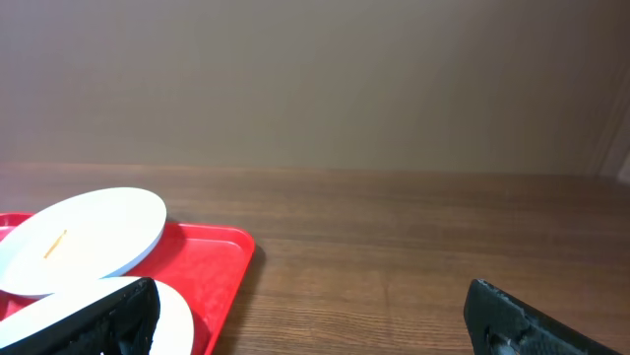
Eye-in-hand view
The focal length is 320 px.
forward fingertip travel left to the back plate @ <84, 237> (centimeters)	26.5
the tray @ <212, 261> lateral side relative to the gripper	left
TCP lateral offset to the back plate @ <84, 237> (centimeters)	left 29.6
